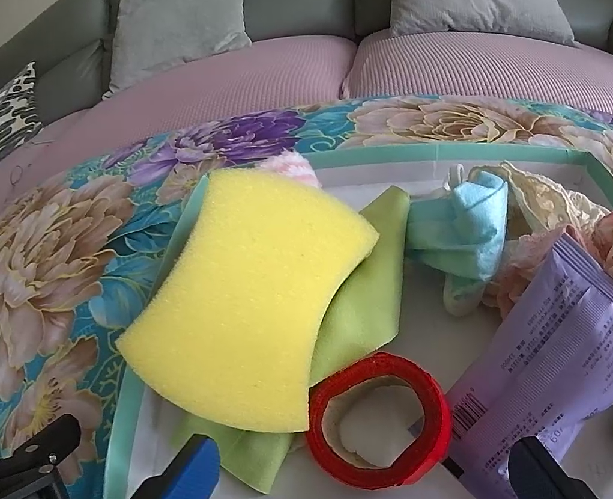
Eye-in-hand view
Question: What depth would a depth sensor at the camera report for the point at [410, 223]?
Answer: 171 millimetres

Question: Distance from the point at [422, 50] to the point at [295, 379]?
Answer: 600 millimetres

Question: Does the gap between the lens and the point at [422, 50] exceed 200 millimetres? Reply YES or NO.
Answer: YES

